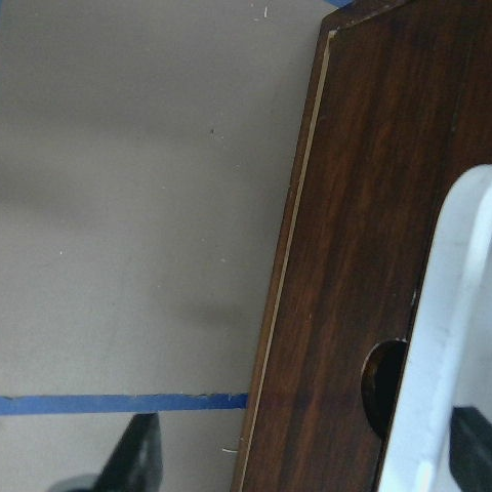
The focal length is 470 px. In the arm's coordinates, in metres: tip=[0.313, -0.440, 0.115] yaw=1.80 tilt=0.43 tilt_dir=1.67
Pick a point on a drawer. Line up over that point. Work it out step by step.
Drawer: at (398, 205)
Where the gripper would land: (199, 322)
Gap right in the picture ≈ 0.060 m
Gap up in the picture ≈ 0.069 m
Picture right, in the arm's axes = (cos(yaw), sin(yaw)) = (cos(1.80), sin(1.80)) = (-0.227, 0.974)
Picture up, in the arm's axes = (-sin(yaw), cos(yaw)) = (-0.974, -0.227)
Move = gap right * picture right + gap up * picture up = 0.060 * (-0.227, 0.974) + 0.069 * (-0.974, -0.227) = (-0.081, 0.043) m
Target = tip + move = (0.313, -0.440) + (-0.081, 0.043) = (0.232, -0.397) m
Length of the move = sqrt((-0.081)^2 + 0.043^2) = 0.092 m
Lined up before moving (within 0.02 m)? 0.092 >= 0.02, so no
